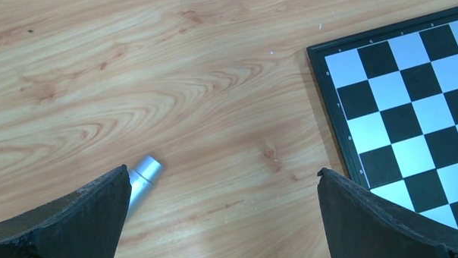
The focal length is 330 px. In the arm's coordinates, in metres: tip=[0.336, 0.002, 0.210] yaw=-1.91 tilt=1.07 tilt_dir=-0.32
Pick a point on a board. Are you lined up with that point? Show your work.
Board: pixel (430, 81)
Going straight down, the gripper lands at: (229, 185)
Offset right in the image ≈ 0.210 m
Offset up in the image ≈ 0.109 m
Image right, in the arm's axes = (cos(yaw), sin(yaw)) = (cos(-1.91), sin(-1.91)) = (-0.333, -0.943)
Image up, in the arm's axes = (-sin(yaw), cos(yaw)) = (0.943, -0.333)
Move = offset right × image right + offset up × image up = 0.210 × (-0.333, -0.943) + 0.109 × (0.943, -0.333) = (0.033, -0.234) m
Target = tip + move = (0.336, 0.002) + (0.033, -0.234) = (0.369, -0.232) m
Distance to move = √(0.033² + (-0.234)²) = 0.236 m
Lined up (within 0.02 m)? 0.236 ≥ 0.02, so no
